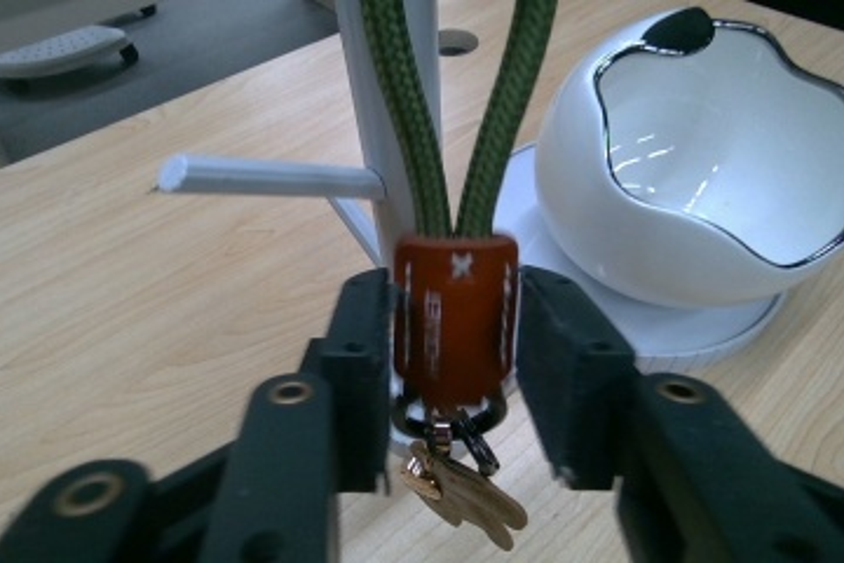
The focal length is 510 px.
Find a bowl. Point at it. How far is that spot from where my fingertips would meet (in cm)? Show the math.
Where the fingertips would meet: at (447, 315), depth ≈ 11.4 cm
Bowl: at (697, 163), depth ≈ 26.5 cm
Ahead = object depth − fingertip depth = 26.5 − 11.4 = 15.1 cm
Right of the fingertips ≈ 14.4 cm
Down from the fingertips ≈ -7.0 cm
Straight-line distance = √(ahead² + right² + down²) = √(15.1² + 14.4² + (-7.0)²) = 22.0 cm
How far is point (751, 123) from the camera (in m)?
0.251
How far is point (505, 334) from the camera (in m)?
0.096
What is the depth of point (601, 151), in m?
0.191
